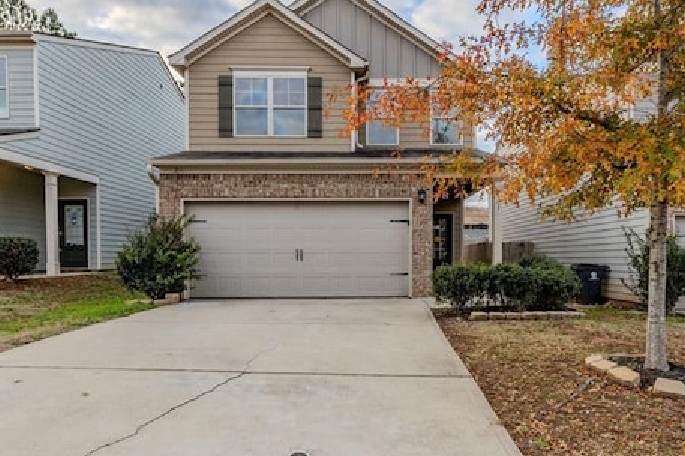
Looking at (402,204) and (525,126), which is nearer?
(525,126)

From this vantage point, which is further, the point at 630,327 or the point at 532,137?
the point at 630,327

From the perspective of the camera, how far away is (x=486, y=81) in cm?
439

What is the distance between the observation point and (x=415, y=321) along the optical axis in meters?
7.73

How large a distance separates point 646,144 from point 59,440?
5.01 m

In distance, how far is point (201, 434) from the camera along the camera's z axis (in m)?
3.39

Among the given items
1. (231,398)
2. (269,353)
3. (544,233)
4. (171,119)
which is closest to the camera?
(231,398)

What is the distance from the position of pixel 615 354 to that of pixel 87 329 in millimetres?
7457

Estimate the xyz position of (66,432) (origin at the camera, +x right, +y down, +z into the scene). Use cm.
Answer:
(-200, 150, 351)

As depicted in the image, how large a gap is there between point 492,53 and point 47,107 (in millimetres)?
13529

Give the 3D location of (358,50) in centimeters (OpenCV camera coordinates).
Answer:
(50, -482, 1301)

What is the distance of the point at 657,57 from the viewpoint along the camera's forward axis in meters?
4.45

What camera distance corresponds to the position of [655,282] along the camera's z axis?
442 centimetres

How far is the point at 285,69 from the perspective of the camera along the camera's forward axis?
11.8 metres

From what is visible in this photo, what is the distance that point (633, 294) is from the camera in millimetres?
9651

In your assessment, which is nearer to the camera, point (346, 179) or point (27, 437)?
point (27, 437)

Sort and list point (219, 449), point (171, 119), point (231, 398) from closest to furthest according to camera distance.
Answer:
point (219, 449) → point (231, 398) → point (171, 119)

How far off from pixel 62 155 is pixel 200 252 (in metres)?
6.40

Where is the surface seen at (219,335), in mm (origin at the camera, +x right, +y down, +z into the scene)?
(-1748, 1558, 6803)

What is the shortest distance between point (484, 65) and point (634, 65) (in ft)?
4.89

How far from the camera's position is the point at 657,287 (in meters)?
4.39

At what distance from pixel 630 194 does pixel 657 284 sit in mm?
1173

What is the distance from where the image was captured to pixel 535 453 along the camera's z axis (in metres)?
2.97
